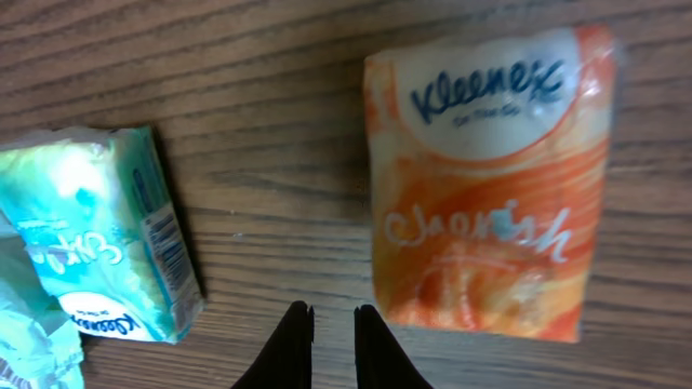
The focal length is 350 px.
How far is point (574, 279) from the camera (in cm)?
8.0
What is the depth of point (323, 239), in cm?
12.4
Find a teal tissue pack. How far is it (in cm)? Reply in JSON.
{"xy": [88, 206], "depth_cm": 10.0}
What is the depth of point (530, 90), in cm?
6.9
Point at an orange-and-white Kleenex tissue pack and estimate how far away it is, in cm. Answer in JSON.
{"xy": [489, 112], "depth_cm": 7.2}
